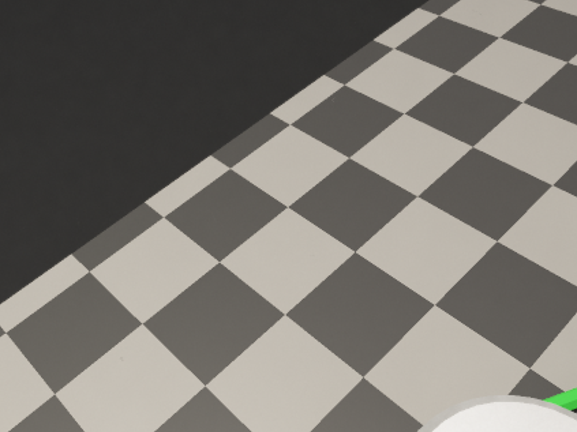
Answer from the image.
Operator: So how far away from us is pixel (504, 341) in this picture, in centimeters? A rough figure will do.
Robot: 33
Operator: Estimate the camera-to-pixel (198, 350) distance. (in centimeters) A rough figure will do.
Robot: 35
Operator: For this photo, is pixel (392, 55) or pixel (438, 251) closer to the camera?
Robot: pixel (438, 251)
